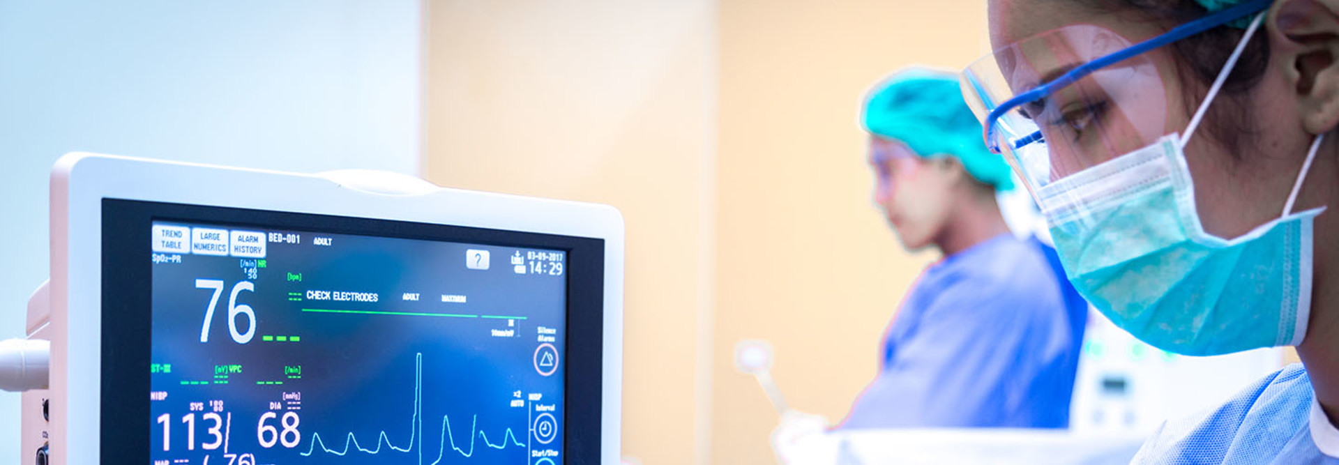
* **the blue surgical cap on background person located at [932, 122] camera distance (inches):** 70.5
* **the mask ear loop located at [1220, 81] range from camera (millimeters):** 749
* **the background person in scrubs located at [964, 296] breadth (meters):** 0.404
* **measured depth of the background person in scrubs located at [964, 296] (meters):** 1.743
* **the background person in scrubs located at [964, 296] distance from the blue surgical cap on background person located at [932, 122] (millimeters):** 235
